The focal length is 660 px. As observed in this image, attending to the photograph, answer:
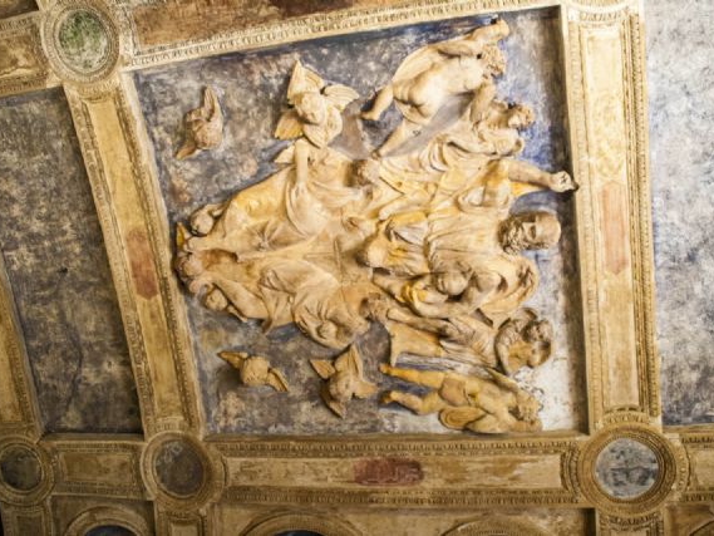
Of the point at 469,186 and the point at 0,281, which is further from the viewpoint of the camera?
the point at 0,281

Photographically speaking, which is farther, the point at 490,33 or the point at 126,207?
the point at 126,207

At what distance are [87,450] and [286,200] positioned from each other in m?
4.16

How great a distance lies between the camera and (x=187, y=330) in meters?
7.79

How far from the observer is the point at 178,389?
7.93 meters

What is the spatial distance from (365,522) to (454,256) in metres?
3.29

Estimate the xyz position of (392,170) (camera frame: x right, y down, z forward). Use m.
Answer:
(0.36, -1.01, 6.82)

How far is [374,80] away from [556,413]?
13.4ft

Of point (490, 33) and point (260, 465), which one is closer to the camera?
point (490, 33)

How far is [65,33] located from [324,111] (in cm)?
290

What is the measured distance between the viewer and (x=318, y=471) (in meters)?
7.66

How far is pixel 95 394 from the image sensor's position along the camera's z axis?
830 centimetres

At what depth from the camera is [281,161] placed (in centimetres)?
697

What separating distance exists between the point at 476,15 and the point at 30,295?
20.1ft

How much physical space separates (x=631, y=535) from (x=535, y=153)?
4.20 m

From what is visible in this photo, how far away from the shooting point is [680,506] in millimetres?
7011

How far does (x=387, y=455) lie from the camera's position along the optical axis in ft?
24.5

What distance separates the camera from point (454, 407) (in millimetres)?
7296

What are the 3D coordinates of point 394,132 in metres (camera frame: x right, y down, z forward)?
(0.38, -1.38, 6.71)

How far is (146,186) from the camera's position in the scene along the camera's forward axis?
24.0 feet

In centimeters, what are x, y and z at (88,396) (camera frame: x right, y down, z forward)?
(-335, 160, 832)
